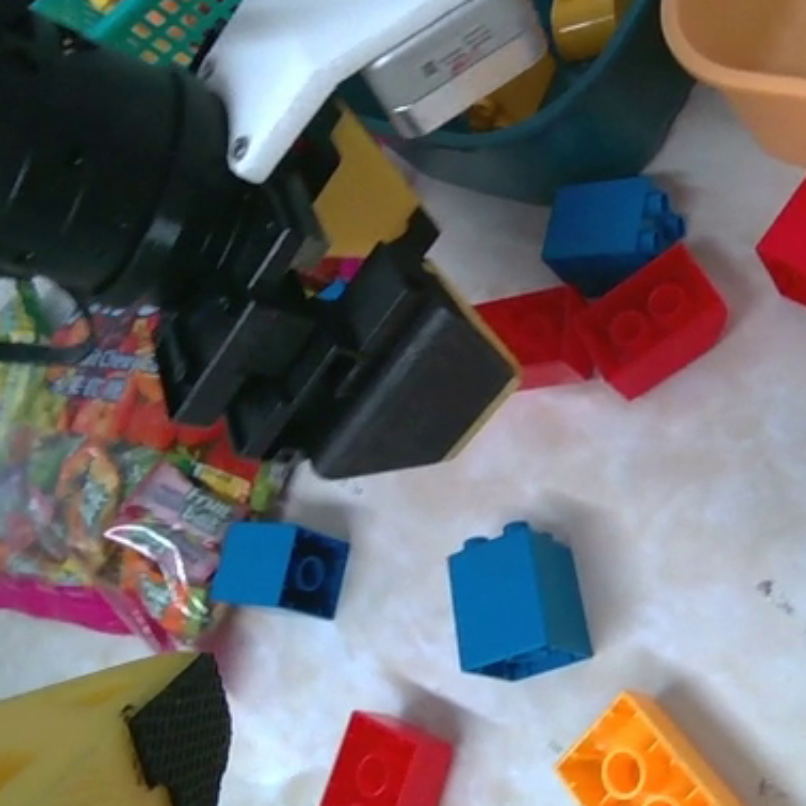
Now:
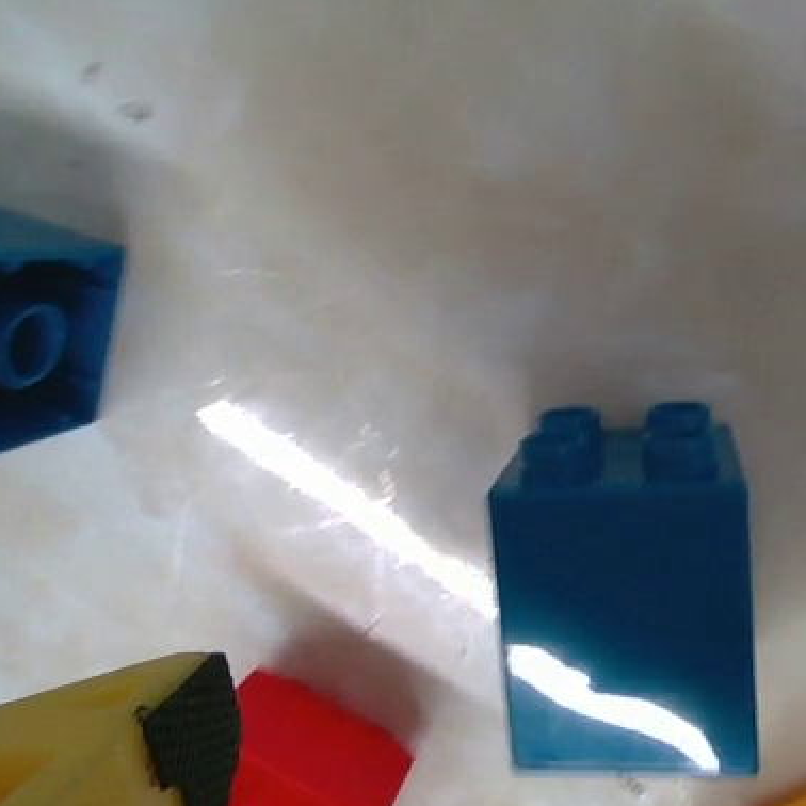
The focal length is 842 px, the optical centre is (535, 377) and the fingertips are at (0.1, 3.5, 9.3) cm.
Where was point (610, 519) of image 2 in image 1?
[487, 555]
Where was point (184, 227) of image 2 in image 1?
[371, 529]
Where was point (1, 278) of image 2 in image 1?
[302, 537]
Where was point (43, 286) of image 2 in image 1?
[317, 550]
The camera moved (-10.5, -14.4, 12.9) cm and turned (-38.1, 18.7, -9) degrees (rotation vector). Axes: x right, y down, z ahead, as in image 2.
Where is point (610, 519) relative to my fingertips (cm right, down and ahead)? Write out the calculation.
In image 1: (487, 555)
Lens distortion: small
Without the rotation = (487, 555) rotated by (38.1, -18.7, 9) degrees = (183, -89)
Disparity in y = -89 - 519 = -608 px
Pixels from centre = -89 - 377 = -466 px
Depth = (focal length · move down - pixels from centre · move ahead) / disparity = (842 · (-14.4) - (-466) · 12.9) / (-608) = (-12124.8 - (-6011.4)) / (-608) = -6113.4 / (-608) = 10.1 cm
Right of the camera = (x - centre x) · depth / focal length = (610 - 535) · 10.1 / 842 = 0.9 cm
Down from the camera = (y - centre y) · depth / focal length = (519 - 377) · 10.1 / 842 = 1.7 cm
From the fingertips = (right, down, depth) - fingertips = (0.9, 1.7, 10.1) - (0.1, 3.5, 9.3) = (0.8, -1.8, 0.8) cm
Between the fingers? maybe
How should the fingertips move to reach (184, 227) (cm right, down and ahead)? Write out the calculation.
In image 1: (371, 529)
Lens distortion: small
Without the rotation = (371, 529) rotated by (38.1, -18.7, 9) degrees = (21, -160)
Disparity in y = -160 - 227 = -387 px
Pixels from centre = -160 - 377 = -537 px
Depth = (focal length · move down - pixels from centre · move ahead) / disparity = (842 · (-14.4) - (-537) · 12.9) / (-387) = (-12124.8 - (-6927.3)) / (-387) = -5197.5 / (-387) = 13.4 cm
Right of the camera = (x - centre x) · depth / focal length = (184 - 535) · 13.4 / 842 = -5.6 cm
Down from the camera = (y - centre y) · depth / focal length = (227 - 377) · 13.4 / 842 = -2.4 cm
From the fingertips = (right, down, depth) - fingertips = (-5.6, -2.4, 13.4) - (0.1, 3.5, 9.3) = (-5.7, -5.9, 4.1) cm
Between the fingers? no
